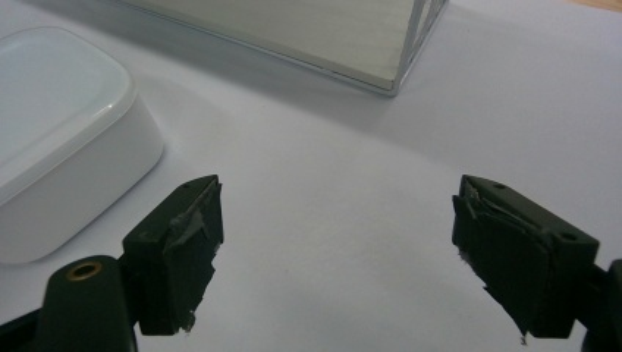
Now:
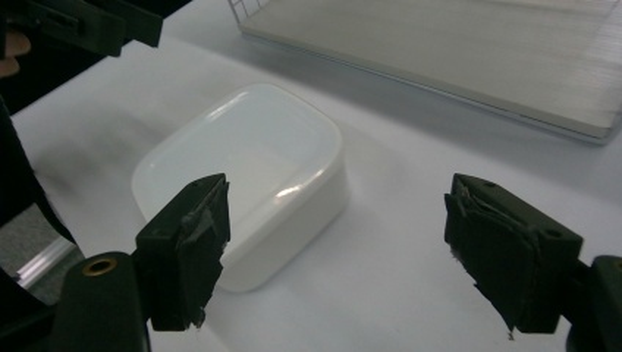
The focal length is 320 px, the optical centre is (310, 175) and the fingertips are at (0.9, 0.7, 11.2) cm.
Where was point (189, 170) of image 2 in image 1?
out of view
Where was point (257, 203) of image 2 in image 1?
[25, 147]
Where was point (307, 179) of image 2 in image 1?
[88, 120]
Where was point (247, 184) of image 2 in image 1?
[18, 127]
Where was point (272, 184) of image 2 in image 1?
[48, 126]
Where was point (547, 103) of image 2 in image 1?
[351, 60]
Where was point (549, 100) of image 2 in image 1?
[352, 57]
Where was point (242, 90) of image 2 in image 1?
[27, 33]
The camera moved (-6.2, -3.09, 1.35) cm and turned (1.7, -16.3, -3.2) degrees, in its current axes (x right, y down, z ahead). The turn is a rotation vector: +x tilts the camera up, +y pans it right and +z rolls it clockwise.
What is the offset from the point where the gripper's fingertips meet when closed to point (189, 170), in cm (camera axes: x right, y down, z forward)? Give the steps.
In image 1: out of view, so can't triangulate
Estimated depth ≈ 20.4 cm
Right of the camera = (x − centre x) × depth / focal length = (189 − 310) × 20.4 / 320 = -7.7 cm
Down from the camera = (y − centre y) × depth / focal length = (170 − 175) × 20.4 / 320 = -0.3 cm
From the fingertips = (right, down, depth) − fingertips = (-7.7, -0.3, 20.4) − (0.9, 0.7, 11.2) = (-8.6, -1.0, 9.2) cm
Between the fingers? no
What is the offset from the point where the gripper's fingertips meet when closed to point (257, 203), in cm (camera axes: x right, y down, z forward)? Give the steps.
In image 1: (25, 147)
Lens distortion: small
Without the rotation = (25, 147) rotated by (-1.7, 16.3, 3.2) degrees = (160, 150)
Disparity in x = 160 − 257 = -97 px
Pixels from centre = 160 − 310 = -150 px
Depth = (focal length × move right − pixels from centre × move ahead) / disparity = (320 × (-6.2) − (-150) × 1.35) / (-97) = (-1984 − (-202.5)) / (-97) = -1781.5 / (-97) = 18.4 cm
Right of the camera = (x − centre x) × depth / focal length = (257 − 310) × 18.4 / 320 = -3.0 cm
Down from the camera = (y − centre y) × depth / focal length = (203 − 175) × 18.4 / 320 = 1.6 cm
From the fingertips = (right, down, depth) − fingertips = (-3.0, 1.6, 18.4) − (0.9, 0.7, 11.2) = (-3.9, 0.9, 7.2) cm
Between the fingers? no
